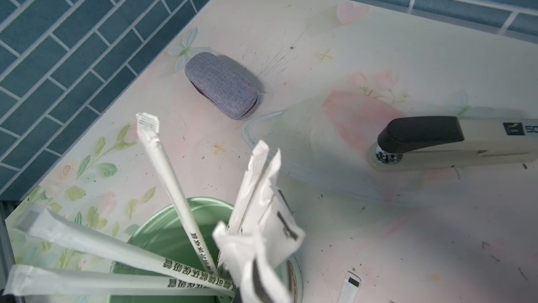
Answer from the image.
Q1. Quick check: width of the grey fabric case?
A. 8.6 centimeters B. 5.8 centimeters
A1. B.

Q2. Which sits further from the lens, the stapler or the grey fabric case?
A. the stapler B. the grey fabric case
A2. B.

